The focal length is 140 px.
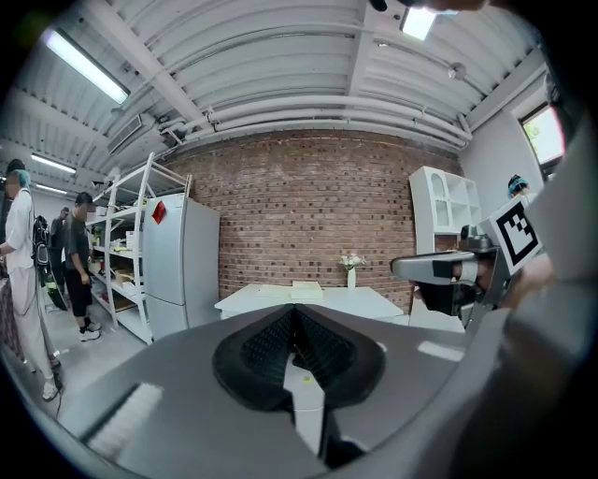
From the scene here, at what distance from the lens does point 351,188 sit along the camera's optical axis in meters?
1.40

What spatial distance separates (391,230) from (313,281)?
0.99 m

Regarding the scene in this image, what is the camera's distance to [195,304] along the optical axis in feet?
3.27

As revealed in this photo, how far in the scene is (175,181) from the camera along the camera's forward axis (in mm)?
1298

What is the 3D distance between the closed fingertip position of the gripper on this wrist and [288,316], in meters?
0.02

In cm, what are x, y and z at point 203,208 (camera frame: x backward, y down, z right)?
(-112.9, -26.8, -84.2)

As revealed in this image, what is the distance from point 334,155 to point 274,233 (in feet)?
3.60

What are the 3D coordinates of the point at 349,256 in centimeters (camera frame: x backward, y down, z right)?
(-125.0, 17.6, 49.4)

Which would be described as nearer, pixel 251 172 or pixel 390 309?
pixel 390 309

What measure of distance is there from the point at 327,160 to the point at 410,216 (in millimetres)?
1132

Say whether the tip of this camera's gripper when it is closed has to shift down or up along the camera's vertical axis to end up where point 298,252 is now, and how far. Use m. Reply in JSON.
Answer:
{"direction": "down", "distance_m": 0.090}

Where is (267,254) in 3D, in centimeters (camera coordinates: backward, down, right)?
(-141.7, 17.6, -29.4)

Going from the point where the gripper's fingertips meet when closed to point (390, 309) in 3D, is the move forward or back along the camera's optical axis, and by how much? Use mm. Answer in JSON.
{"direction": "forward", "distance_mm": 646}

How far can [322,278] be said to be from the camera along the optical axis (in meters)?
1.36

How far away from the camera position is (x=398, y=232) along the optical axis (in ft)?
4.36

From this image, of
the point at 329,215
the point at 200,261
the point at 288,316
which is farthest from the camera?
the point at 329,215

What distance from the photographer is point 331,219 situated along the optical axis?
1.39 m

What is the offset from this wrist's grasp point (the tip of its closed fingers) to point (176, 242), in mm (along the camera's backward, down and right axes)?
(-755, -16, -902)

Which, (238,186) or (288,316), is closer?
(288,316)

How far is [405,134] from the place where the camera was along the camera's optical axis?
133.6cm

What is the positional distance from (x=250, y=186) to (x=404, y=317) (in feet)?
7.42

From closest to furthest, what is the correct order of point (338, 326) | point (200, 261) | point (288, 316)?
point (338, 326) < point (288, 316) < point (200, 261)

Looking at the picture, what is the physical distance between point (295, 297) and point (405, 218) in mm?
1413

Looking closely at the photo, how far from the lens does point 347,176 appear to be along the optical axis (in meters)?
1.41

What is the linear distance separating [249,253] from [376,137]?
207.0cm

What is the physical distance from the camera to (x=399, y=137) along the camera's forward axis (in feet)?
4.60
